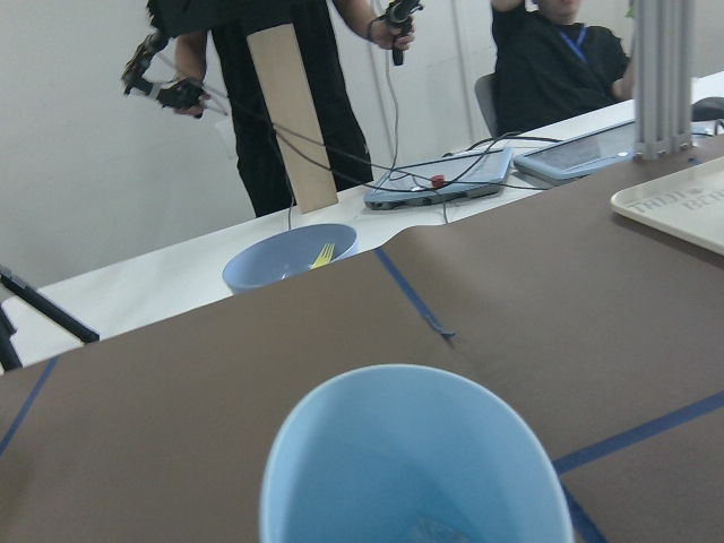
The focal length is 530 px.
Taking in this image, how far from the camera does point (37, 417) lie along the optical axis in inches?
19.63

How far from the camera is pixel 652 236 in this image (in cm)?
50.4

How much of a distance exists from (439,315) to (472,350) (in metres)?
0.07

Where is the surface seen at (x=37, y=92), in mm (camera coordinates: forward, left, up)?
(2118, 1313, 738)

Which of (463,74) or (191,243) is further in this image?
(463,74)

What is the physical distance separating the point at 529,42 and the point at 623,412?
173.5cm

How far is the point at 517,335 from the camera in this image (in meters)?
0.42

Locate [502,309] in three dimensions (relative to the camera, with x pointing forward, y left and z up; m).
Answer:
(0.461, -0.123, -0.031)

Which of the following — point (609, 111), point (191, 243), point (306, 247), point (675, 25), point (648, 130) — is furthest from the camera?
point (609, 111)

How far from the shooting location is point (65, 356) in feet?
1.99

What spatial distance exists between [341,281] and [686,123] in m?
0.48

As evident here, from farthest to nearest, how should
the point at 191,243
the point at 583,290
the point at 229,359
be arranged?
the point at 191,243 → the point at 229,359 → the point at 583,290

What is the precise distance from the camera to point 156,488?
1.217 feet

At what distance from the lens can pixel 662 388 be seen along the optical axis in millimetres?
331

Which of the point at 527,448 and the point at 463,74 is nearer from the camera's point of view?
the point at 527,448

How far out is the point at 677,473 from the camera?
0.28 meters

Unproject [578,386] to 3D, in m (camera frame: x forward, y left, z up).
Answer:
(0.353, -0.145, -0.075)

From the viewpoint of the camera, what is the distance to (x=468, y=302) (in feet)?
1.59

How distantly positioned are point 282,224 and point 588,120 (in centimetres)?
79.9

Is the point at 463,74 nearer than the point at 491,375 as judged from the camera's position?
No

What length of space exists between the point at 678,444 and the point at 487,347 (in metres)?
0.15

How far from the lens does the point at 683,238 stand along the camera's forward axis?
0.47 m

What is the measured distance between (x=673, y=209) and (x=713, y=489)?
35.6cm
